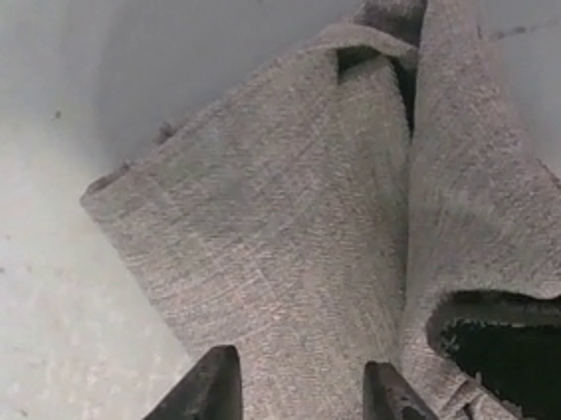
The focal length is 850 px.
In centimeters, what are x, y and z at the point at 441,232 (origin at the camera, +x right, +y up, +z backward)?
(3.0, -0.4, -15.9)

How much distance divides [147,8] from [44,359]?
0.084m

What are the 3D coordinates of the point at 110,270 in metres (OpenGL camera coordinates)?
(-0.039, -0.014, -0.197)

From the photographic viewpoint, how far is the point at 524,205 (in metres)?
0.143

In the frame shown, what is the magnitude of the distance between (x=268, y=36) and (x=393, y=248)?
54mm

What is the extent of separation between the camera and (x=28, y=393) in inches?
7.93

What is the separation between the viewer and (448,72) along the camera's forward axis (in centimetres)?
16.2

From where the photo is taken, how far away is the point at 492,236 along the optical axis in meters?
0.147

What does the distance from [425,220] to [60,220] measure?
82 millimetres

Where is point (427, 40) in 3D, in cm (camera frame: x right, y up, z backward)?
(2.8, 3.2, -16.7)

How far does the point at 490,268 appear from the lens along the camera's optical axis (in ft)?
0.482

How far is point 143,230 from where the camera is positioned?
0.544ft

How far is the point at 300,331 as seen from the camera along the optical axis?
180 millimetres

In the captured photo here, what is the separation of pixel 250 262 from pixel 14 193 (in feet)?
0.188

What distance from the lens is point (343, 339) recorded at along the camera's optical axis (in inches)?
7.31

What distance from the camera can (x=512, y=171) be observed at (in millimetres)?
146

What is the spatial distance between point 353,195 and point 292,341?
34mm

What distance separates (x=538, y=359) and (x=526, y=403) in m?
0.013
